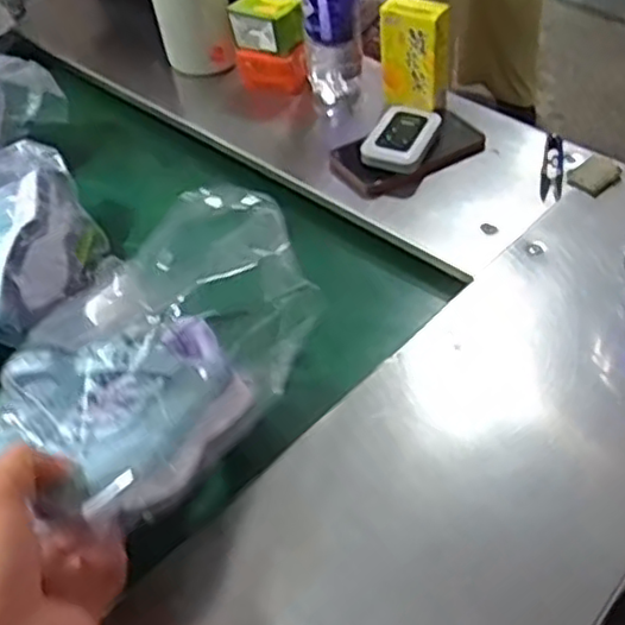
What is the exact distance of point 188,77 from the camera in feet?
3.083

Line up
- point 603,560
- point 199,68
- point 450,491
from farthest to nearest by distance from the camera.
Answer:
point 199,68
point 450,491
point 603,560

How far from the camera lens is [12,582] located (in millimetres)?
345

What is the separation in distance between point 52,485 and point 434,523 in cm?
23.5

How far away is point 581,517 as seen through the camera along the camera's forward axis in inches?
18.79

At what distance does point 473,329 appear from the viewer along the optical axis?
59.7 cm

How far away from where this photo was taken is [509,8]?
1835 millimetres

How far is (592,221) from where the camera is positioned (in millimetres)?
671

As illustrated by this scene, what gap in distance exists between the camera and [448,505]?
49.4 cm

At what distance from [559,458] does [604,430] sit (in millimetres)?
44

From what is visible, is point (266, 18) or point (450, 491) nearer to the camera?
point (450, 491)

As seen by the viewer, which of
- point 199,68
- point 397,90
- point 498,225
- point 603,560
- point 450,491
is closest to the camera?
point 603,560

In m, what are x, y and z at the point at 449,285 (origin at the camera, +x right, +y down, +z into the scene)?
(0.127, -0.024, 0.655)

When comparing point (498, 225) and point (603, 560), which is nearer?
point (603, 560)

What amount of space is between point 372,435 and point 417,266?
0.206 meters

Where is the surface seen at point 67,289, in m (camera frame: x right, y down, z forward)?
(-0.207, -0.018, 0.699)

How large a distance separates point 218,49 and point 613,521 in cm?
68.8

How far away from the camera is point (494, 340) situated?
0.585 metres

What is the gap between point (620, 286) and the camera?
24.20 inches

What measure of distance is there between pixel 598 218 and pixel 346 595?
17.15 inches

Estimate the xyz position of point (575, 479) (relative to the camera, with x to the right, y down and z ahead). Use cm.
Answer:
(19.2, 12.1, 49.7)

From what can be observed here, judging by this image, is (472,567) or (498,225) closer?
(472,567)

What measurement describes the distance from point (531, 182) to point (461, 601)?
1.466ft
